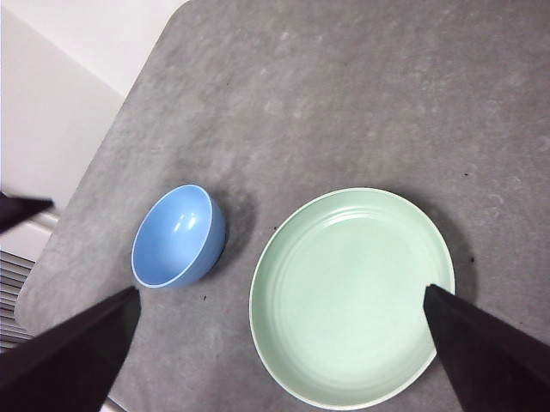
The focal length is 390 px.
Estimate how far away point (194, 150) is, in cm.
63.1
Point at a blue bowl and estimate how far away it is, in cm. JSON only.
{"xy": [180, 238], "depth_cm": 52.9}
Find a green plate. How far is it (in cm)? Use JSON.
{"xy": [340, 332], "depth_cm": 35.5}
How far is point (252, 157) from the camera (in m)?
0.54
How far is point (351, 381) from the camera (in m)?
0.33
